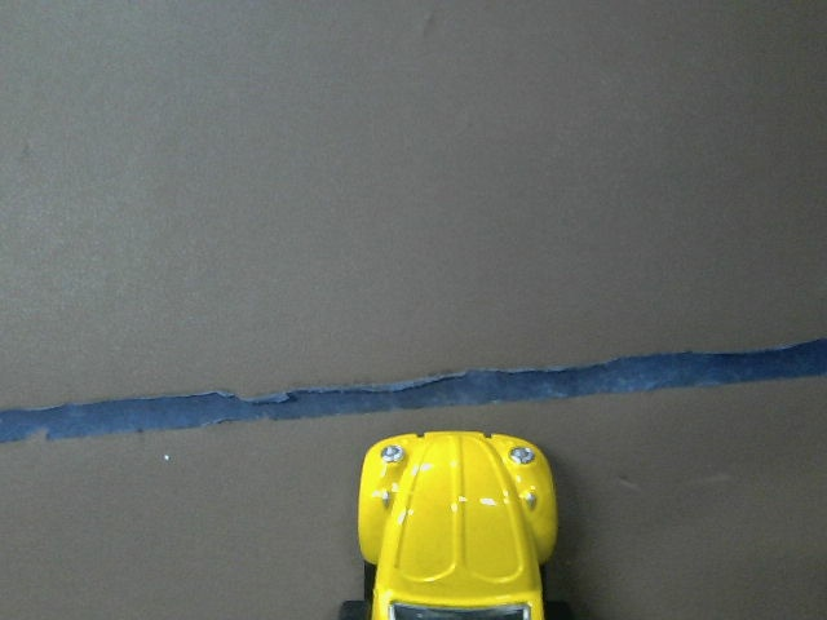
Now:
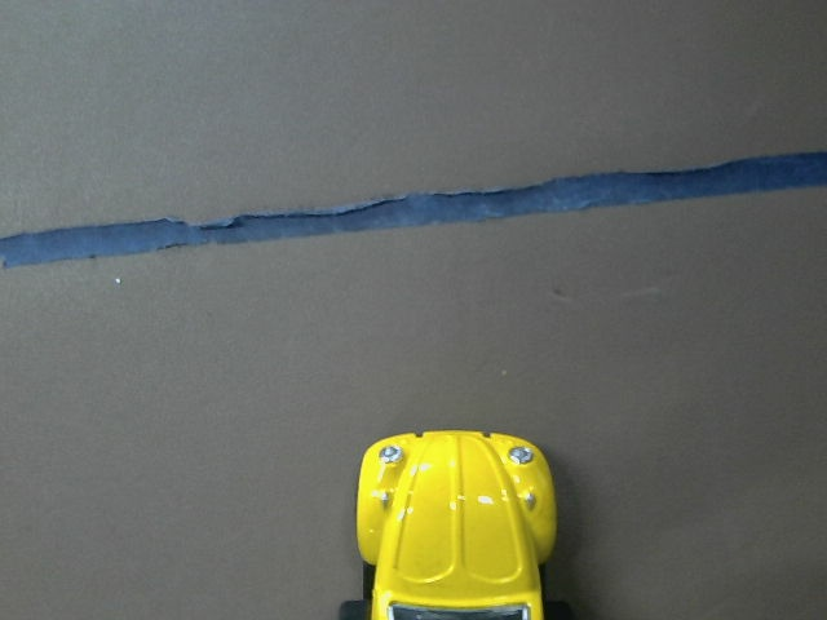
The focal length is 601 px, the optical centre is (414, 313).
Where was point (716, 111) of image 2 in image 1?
[785, 289]
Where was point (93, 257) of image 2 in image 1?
[141, 431]
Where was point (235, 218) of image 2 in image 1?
[289, 394]
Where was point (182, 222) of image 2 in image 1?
[234, 397]
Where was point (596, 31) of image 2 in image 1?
[661, 202]
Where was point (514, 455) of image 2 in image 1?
moved
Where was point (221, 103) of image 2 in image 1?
[274, 271]
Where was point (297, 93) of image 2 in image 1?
[353, 262]
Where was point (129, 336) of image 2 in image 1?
[179, 517]
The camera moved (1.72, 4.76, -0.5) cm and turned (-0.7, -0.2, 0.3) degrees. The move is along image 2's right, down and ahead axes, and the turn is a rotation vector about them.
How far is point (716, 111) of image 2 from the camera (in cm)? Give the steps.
In image 1: (785, 289)
Lens distortion: small
Corrected for the turn = (785, 289) rotated by (0.7, 0.2, -0.3) degrees = (788, 280)
Disparity in y = 280 - 111 = 169 px
Pixels from centre = 280 - 313 = -33 px
Depth = (focal length · move down - pixels from centre · move ahead) / disparity = (601 · 4.76 - (-33) · (-0.5)) / 169 = (2860.76 - 16.5) / 169 = 2844.26 / 169 = 16.8 cm
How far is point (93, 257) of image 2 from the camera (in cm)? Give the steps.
In image 1: (141, 431)
Lens distortion: small
Corrected for the turn = (141, 431) rotated by (0.7, 0.2, -0.3) degrees = (145, 425)
Disparity in y = 425 - 257 = 168 px
Pixels from centre = 425 - 313 = 112 px
Depth = (focal length · move down - pixels from centre · move ahead) / disparity = (601 · 4.76 - 112 · (-0.5)) / 168 = (2860.76 - (-56)) / 168 = 2916.76 / 168 = 17.4 cm
